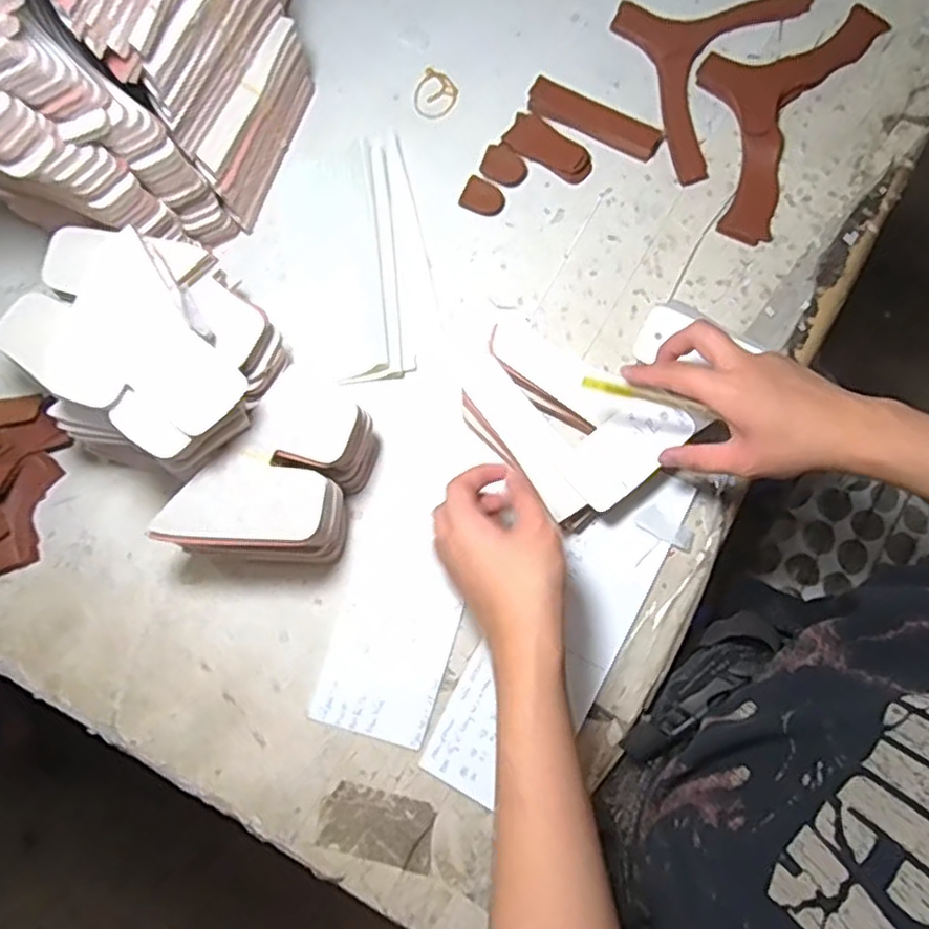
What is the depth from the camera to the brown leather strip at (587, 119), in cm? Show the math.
Edge pixels: (530, 91), (658, 149)
True size parallel to the image plane ≈ 12.6 cm
Size in the image = √((658 - 530)² + (149 - 91)²) = 141 px
Focal length ≈ 720 px
Distance = focal length · true size / size in the image = 720 · 12.6 / 141 = 64.3 cm
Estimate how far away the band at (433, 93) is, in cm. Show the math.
Edge pixels: (433, 68), (433, 120)
True size parallel to the image plane ≈ 4.8 cm
Size in the image = 120 - 68 = 52 px
Distance = focal length · true size / size in the image = 720 · 4.8 / 52 = 66.5 cm
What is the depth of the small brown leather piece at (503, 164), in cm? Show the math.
Edge pixels: (485, 151), (522, 182)
True size parallel to the image plane ≈ 4.2 cm
Size in the image = √((522 - 485)² + (182 - 151)²) = 48 px
Distance = focal length · true size / size in the image = 720 · 4.2 / 48 = 63.0 cm
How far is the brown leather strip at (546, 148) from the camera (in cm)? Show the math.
Edge pixels: (512, 124), (587, 176)
True size parallel to the image plane ≈ 8.1 cm
Size in the image = √((587 - 512)² + (176 - 124)²) = 91 px
Distance = focal length · true size / size in the image = 720 · 8.1 / 91 = 64.1 cm
